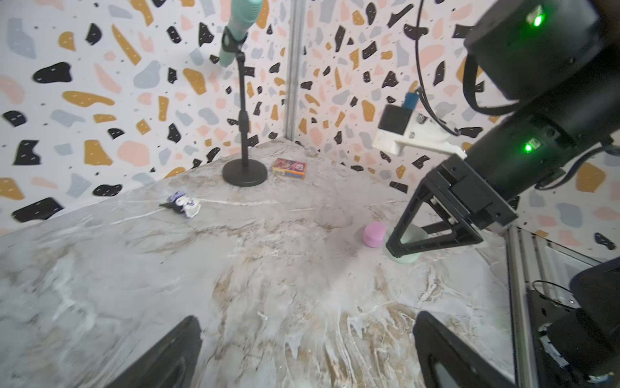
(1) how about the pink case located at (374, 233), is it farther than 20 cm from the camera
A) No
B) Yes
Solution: B)
